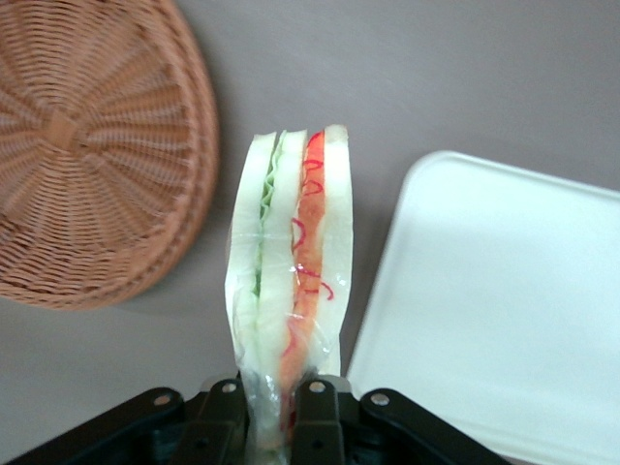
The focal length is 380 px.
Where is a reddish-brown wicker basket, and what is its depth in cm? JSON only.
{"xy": [87, 165], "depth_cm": 32.3}
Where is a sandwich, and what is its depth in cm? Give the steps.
Position in the image: (291, 271)
Endpoints: (224, 291), (348, 297)
Size in the image = √((348 - 224)² + (297 - 291)²) = 124 px
Physical size ≈ 4.6 cm
Distance from the camera = focal length · physical size / size in the image = 380 · 4.6 / 124 = 14.1 cm
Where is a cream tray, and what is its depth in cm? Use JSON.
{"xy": [504, 309], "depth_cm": 33.8}
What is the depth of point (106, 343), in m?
0.387
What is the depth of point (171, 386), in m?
0.393
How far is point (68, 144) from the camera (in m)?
0.320
